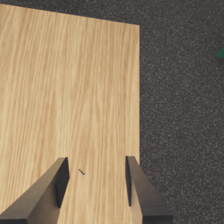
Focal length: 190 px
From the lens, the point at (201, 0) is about 1.91 meters away.
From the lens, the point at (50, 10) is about 1.59 meters away.
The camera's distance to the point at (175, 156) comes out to 1.42 meters.
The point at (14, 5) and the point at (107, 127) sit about 1.64 meters from each other.
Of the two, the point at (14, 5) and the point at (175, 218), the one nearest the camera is the point at (175, 218).
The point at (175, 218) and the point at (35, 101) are 1.31 meters apart.
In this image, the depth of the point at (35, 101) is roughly 0.42 meters.
